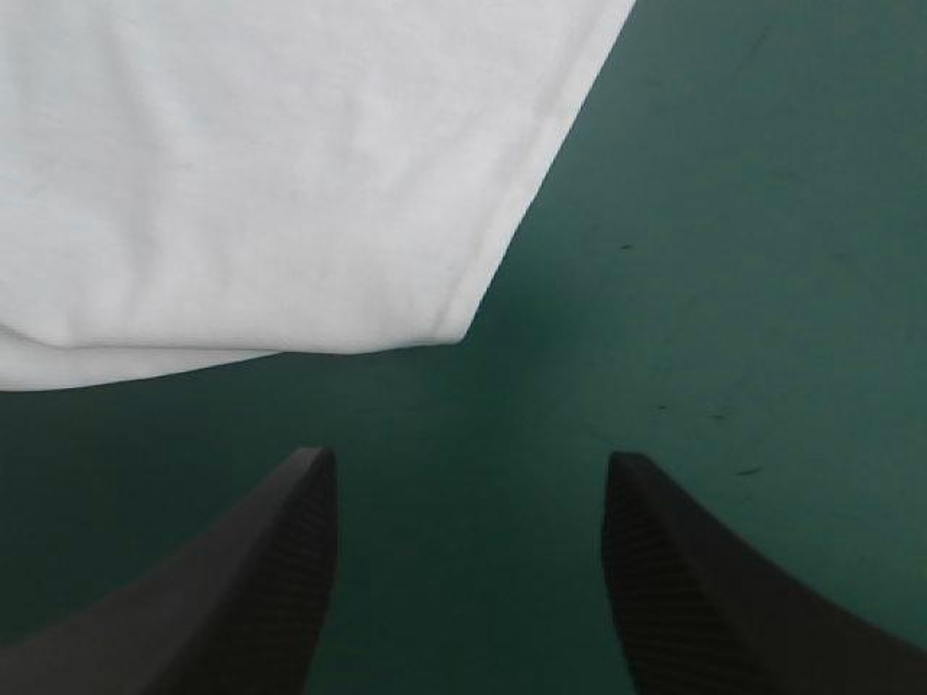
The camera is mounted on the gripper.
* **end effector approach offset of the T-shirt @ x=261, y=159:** 142 mm
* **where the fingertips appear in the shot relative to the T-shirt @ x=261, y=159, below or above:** below
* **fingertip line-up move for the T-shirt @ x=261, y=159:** 69 mm to the left; 36 mm up
